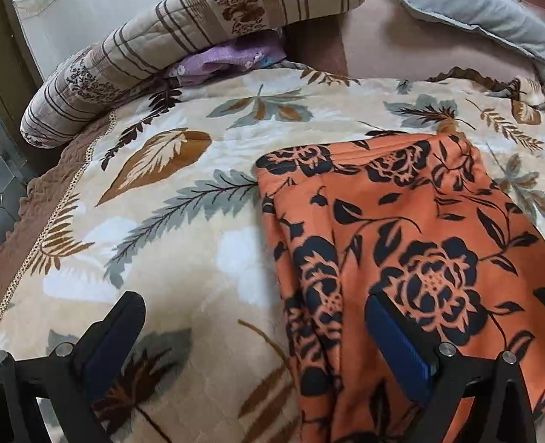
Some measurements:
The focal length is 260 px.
1. How far is the purple cloth at (x=228, y=58) from where the picture was taken? I need it in inches.
14.5 inches
2. i need the depth for the point at (x=326, y=29)
I need it in inches.
16.0 inches
3. In three-dimensional space, how far apart are the purple cloth at (x=228, y=58) and the orange garment at (x=415, y=250)? I need it in inches.
15.7 inches
